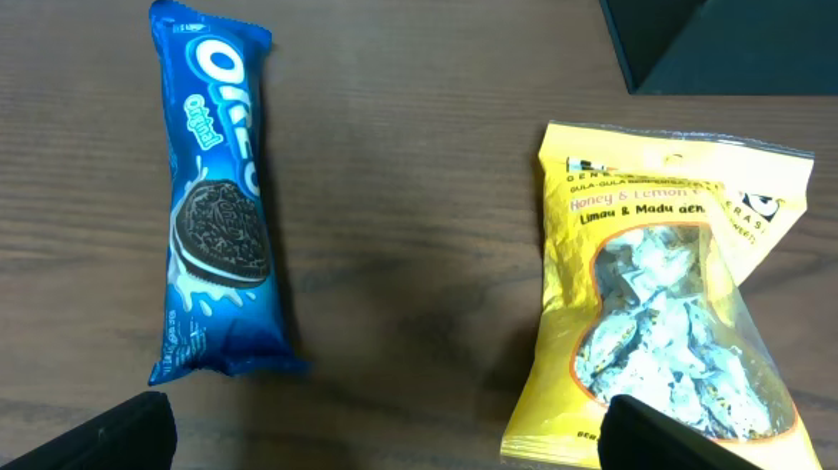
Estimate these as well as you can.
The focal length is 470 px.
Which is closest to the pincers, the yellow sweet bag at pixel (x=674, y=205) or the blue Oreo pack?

The nearer one: the blue Oreo pack.

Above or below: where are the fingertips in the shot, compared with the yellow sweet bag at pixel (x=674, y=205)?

The fingertips appear below the yellow sweet bag at pixel (x=674, y=205) in the shot.

